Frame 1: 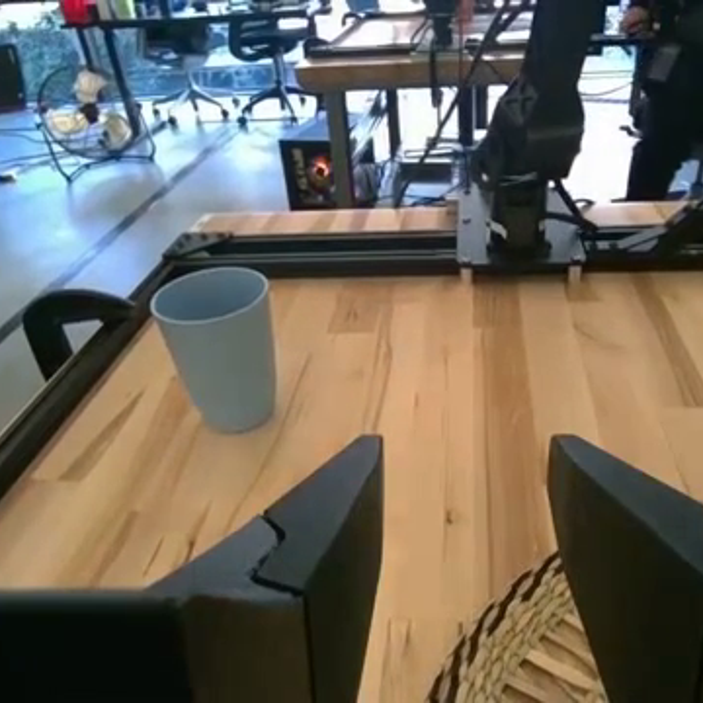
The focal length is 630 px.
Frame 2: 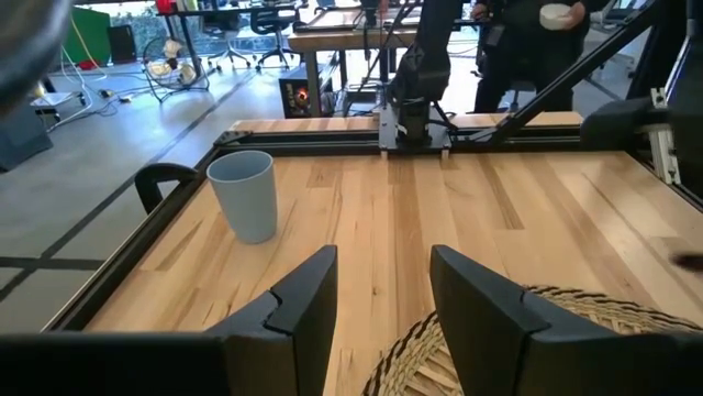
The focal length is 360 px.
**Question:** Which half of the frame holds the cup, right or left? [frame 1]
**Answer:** Left

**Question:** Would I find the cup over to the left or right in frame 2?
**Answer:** Left

